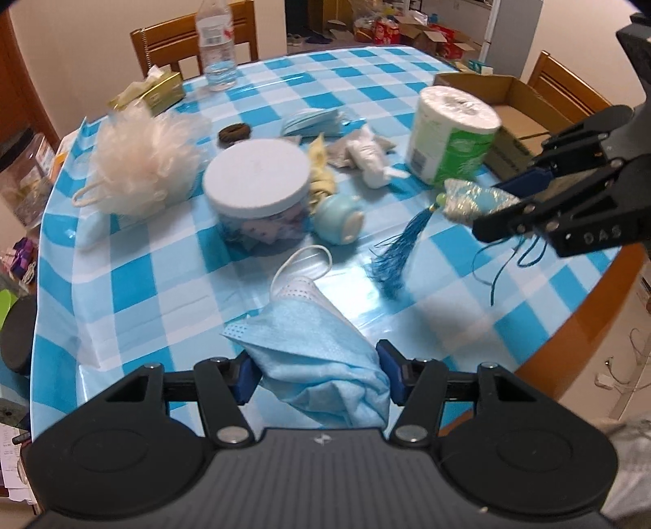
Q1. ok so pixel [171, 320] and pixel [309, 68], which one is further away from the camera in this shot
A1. Pixel [309, 68].

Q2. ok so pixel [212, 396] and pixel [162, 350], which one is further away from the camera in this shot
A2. Pixel [162, 350].

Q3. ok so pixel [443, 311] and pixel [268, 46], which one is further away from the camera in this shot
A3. Pixel [268, 46].

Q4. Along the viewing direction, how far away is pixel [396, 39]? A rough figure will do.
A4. 232 cm.

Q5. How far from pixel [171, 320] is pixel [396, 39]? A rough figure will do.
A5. 331 cm.

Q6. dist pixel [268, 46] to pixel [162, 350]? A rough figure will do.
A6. 223 cm.

